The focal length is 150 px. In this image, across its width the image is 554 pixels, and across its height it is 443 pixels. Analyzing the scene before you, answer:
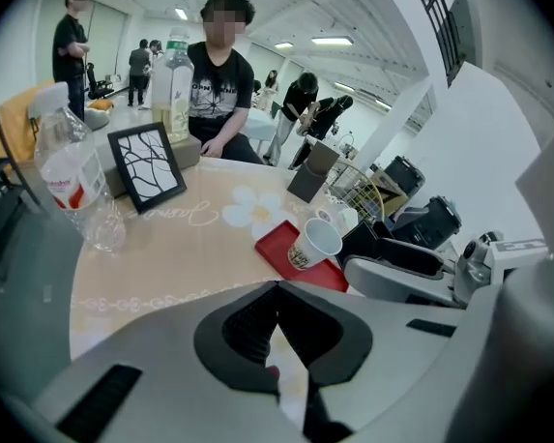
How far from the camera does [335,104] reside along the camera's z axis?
5.588 feet

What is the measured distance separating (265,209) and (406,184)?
2436 mm

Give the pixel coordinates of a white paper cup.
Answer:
[314,244]

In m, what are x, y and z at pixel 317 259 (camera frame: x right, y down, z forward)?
(0.065, 0.062, 0.229)

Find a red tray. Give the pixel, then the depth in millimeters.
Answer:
[278,251], 283 millimeters

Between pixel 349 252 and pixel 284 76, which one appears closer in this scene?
pixel 349 252

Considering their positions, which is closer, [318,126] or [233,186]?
[233,186]

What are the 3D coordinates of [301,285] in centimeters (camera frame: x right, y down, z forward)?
(1.7, 4.6, 10.0)

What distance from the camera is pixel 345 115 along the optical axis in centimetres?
413.3

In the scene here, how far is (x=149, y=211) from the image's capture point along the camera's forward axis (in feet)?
0.706

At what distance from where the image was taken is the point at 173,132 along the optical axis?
234 millimetres

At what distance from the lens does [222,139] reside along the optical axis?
0.613 meters

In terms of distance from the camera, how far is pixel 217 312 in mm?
67

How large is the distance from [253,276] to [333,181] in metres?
2.524

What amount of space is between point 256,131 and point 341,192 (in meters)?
1.629

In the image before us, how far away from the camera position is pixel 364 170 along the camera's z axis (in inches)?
87.81

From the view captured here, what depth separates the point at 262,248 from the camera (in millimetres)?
270

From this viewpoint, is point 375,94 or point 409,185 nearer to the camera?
point 409,185

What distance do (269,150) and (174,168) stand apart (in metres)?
2.405
